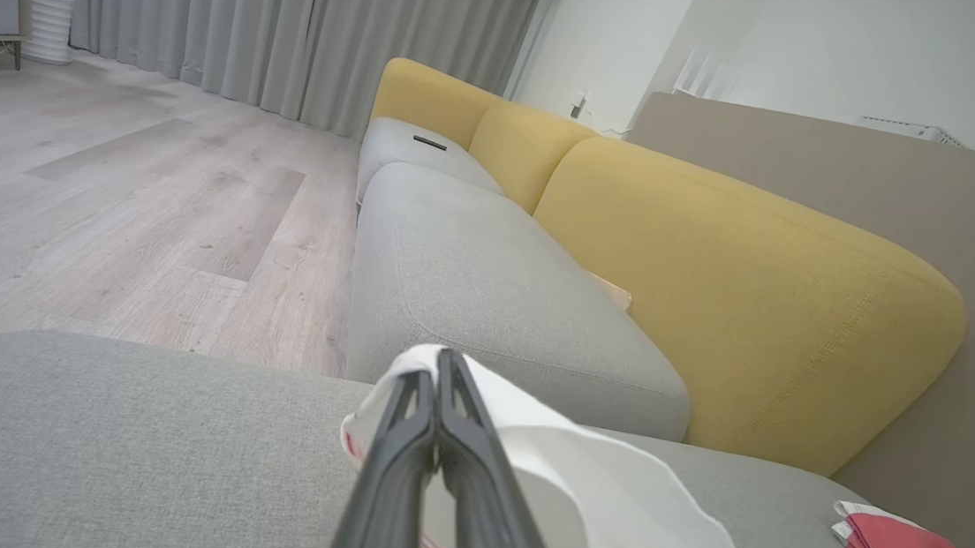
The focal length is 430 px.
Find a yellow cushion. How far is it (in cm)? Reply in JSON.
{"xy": [804, 320], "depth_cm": 64.7}
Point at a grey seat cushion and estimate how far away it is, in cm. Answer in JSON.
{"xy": [470, 285], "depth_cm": 71.6}
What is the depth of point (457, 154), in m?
1.964
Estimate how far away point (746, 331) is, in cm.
72.6
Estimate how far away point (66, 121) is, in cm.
167.0
